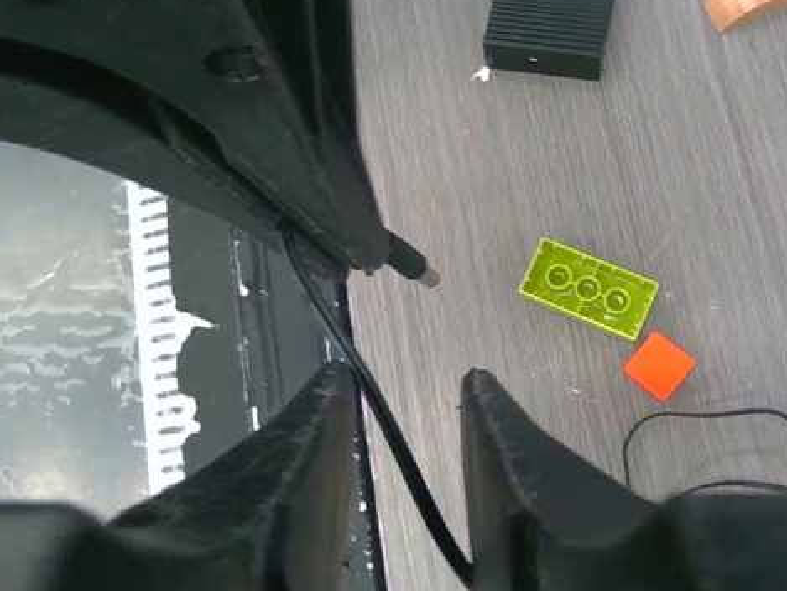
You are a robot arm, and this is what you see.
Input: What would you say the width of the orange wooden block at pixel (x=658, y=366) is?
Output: around 2.5 centimeters
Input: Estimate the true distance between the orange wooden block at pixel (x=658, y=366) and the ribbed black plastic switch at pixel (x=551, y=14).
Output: around 19.9 centimeters
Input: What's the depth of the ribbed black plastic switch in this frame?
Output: around 39.7 centimeters
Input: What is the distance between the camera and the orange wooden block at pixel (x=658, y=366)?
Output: around 35.7 centimeters
